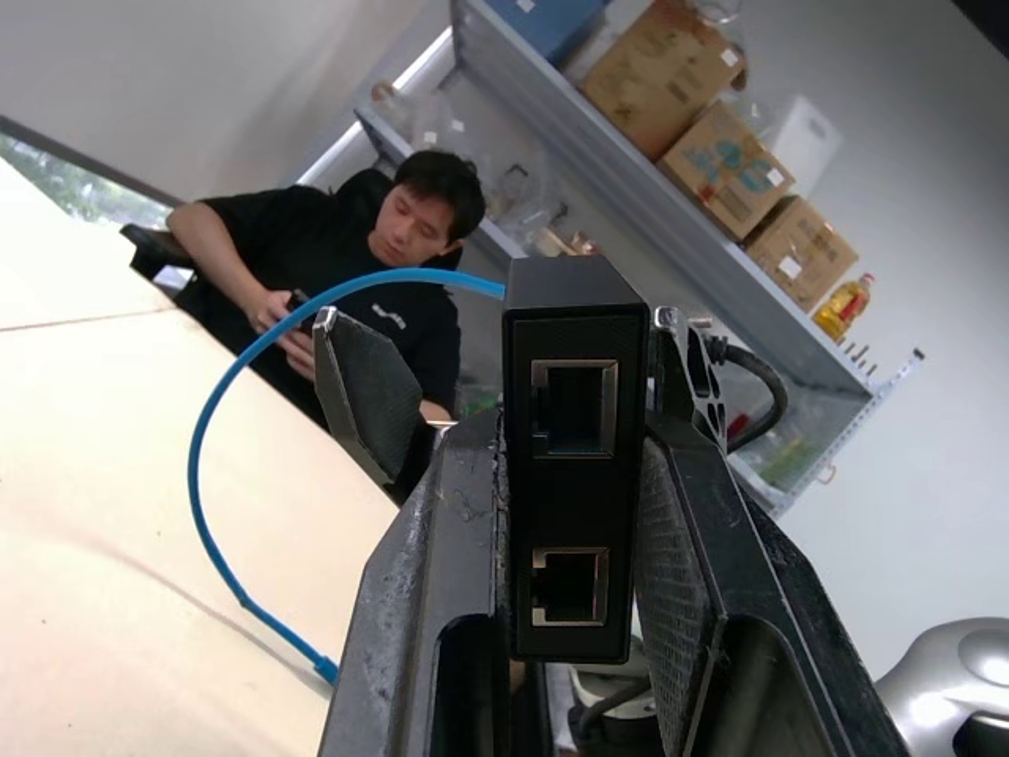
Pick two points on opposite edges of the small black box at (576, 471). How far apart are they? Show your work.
Physical span ≈ 7.0 cm
Edges: (576, 257), (576, 661)
Apparent span = 661 − 257 = 404 px
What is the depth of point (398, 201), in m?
1.194
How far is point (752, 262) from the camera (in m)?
1.496
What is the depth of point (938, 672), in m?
0.289
